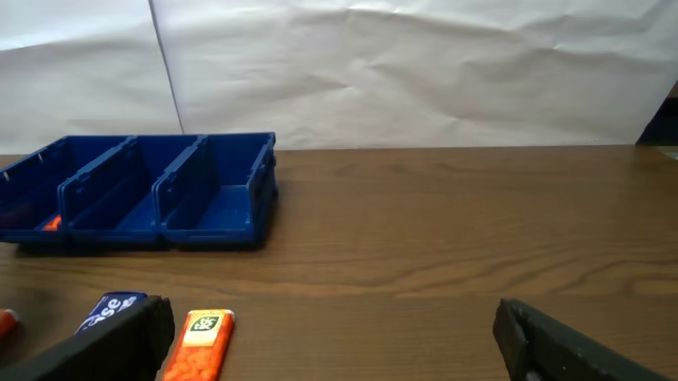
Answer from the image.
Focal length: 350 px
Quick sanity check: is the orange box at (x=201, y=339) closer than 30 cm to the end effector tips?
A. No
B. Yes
B.
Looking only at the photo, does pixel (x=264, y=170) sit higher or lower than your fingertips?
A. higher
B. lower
A.
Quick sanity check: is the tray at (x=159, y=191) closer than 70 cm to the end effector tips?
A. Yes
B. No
A.
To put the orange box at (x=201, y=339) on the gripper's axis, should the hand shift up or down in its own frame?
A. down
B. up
A.
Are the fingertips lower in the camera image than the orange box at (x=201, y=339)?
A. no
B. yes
A.
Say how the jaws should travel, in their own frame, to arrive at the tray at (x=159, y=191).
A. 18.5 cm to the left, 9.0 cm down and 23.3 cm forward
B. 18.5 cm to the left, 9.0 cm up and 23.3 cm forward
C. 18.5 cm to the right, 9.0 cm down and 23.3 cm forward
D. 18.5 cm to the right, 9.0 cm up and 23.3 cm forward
A.
